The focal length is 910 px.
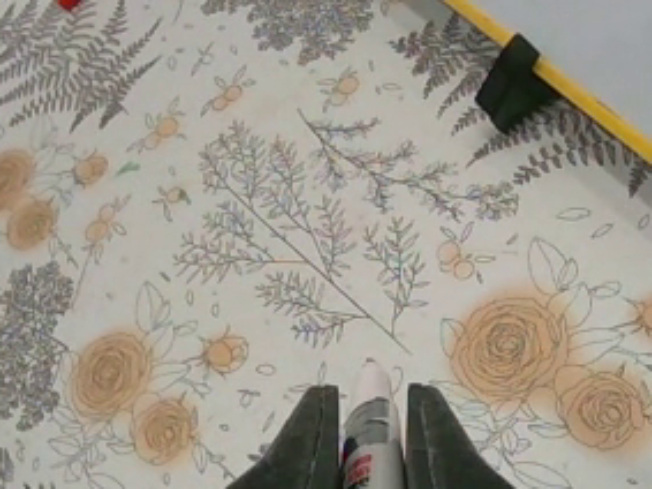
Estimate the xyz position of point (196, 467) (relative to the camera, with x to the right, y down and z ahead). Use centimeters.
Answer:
(-4.9, 8.6, 34.8)

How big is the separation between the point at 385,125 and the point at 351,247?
0.197 feet

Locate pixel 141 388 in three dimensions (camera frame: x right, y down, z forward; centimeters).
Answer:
(-7.6, 6.0, 37.7)

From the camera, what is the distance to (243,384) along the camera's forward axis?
35.8 cm

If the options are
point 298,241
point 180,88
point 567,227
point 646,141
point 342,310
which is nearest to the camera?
point 646,141

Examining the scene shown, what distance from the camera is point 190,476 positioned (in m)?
0.347

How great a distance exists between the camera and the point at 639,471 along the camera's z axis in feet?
0.919

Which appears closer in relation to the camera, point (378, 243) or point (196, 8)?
point (378, 243)

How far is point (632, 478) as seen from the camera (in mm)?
280

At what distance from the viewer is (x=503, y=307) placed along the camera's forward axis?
0.328 m

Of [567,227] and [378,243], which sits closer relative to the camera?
[567,227]

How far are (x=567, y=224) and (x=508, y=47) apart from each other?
7.0cm

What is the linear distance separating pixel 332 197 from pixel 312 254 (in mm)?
28

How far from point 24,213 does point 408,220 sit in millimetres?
207

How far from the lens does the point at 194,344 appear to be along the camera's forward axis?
377 mm

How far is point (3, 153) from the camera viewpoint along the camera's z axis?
49.1 cm

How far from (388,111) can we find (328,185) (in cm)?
4.2

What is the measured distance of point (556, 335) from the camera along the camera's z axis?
315 millimetres

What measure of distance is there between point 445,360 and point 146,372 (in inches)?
5.11

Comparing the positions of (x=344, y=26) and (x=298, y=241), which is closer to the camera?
(x=298, y=241)

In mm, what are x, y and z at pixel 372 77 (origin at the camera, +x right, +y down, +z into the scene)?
(21, -75, 411)

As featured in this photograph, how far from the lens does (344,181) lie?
0.388m

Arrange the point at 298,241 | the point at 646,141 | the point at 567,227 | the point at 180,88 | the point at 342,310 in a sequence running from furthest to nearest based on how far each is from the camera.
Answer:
the point at 180,88
the point at 298,241
the point at 342,310
the point at 567,227
the point at 646,141
